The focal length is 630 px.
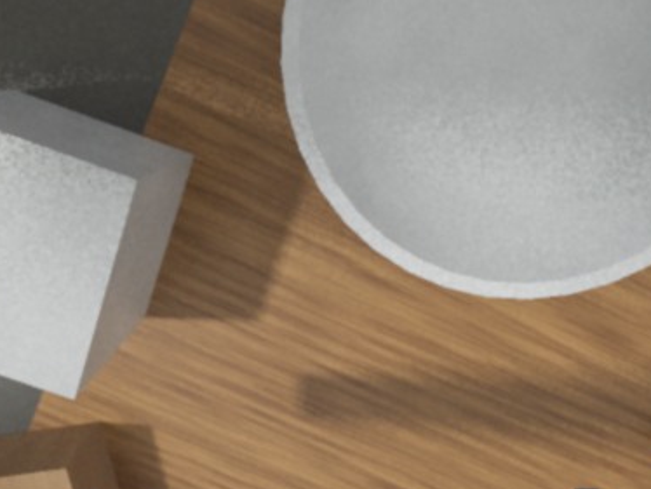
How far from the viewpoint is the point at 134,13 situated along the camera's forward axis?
129 millimetres

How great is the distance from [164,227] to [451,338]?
0.069 m

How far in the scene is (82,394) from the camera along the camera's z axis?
150 millimetres

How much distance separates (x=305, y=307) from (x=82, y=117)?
63 mm

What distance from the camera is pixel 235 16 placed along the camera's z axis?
0.129m

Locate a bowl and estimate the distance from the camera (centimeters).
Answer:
(526, 89), 12.7 centimeters

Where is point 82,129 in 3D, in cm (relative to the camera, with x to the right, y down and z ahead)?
(-4.6, -2.2, 11.9)

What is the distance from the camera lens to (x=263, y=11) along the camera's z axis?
0.128 meters

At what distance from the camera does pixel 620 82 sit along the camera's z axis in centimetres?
12.7

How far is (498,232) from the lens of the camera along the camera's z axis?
127 millimetres

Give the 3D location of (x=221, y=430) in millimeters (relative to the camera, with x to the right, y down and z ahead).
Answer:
(-25, 45, 151)

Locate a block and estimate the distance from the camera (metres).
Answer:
(14, 232), 0.099 metres

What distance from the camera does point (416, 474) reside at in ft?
0.502

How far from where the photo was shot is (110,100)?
0.438ft
